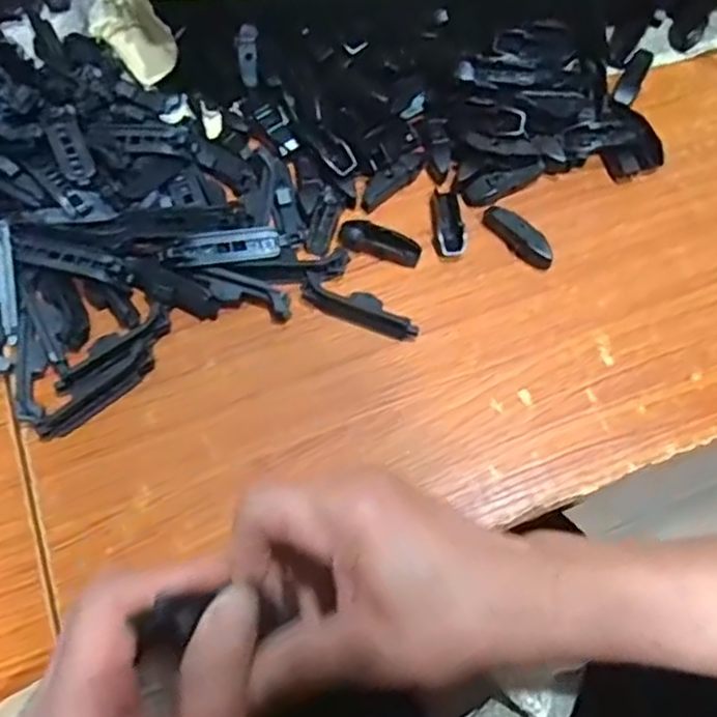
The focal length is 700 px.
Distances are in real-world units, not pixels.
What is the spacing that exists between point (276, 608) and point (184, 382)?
0.171 metres

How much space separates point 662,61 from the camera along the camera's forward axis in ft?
1.663

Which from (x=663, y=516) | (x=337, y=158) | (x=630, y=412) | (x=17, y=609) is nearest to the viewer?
(x=17, y=609)

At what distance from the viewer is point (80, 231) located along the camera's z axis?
1.370ft

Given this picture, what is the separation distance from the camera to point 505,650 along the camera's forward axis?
0.817 ft

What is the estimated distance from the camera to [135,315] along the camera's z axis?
0.427 metres

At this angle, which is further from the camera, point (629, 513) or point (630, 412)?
point (629, 513)

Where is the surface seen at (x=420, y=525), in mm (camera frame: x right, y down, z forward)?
(22, 60, 252)

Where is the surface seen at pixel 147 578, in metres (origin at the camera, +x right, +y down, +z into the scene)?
(-0.073, 0.076, 0.241)

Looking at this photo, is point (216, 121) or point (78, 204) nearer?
point (78, 204)

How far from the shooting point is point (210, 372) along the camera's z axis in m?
0.417

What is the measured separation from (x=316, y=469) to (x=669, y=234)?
0.271 metres

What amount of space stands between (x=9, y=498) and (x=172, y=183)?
0.213 m

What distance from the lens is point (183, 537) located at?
37.6cm

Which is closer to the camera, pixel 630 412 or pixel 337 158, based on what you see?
pixel 630 412

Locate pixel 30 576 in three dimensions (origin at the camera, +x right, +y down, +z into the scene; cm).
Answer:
(-17.2, 11.4, 36.8)

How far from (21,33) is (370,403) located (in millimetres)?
384

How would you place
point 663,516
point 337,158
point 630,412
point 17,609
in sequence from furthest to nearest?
1. point 663,516
2. point 337,158
3. point 630,412
4. point 17,609

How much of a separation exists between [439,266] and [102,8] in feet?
0.931

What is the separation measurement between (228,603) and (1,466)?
22.2 cm

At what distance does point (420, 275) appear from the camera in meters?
0.441

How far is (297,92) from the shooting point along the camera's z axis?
462mm

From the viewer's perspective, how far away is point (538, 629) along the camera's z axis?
251 millimetres
